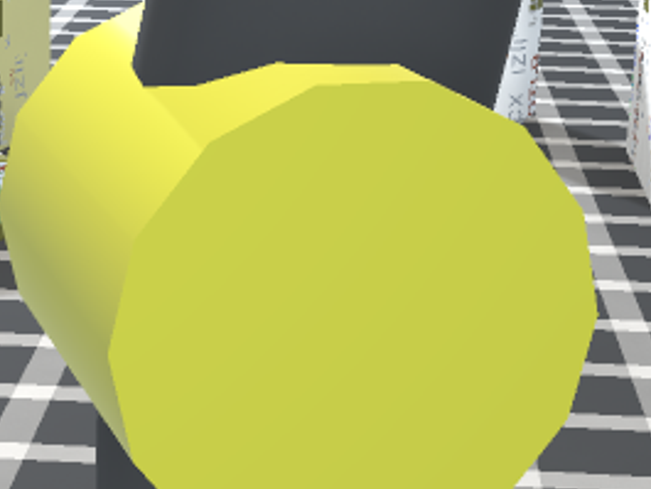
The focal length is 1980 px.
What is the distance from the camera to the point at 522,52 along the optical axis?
112.2 centimetres

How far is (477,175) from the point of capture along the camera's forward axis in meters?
0.315

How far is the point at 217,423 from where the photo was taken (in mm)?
312

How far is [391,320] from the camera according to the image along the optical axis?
317 mm

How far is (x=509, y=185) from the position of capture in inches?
12.51

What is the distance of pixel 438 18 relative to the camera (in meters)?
0.321
